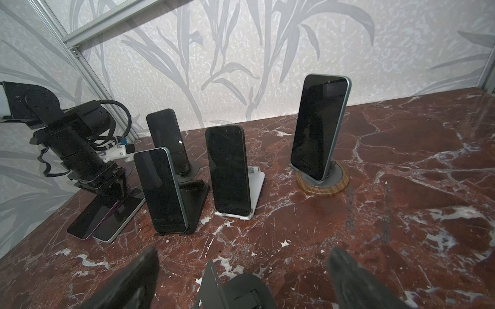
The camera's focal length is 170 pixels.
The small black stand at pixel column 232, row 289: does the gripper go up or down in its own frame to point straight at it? down
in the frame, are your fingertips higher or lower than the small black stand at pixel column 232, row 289 higher
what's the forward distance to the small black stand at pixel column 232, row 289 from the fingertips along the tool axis 75 millimeters
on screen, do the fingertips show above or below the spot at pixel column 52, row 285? above
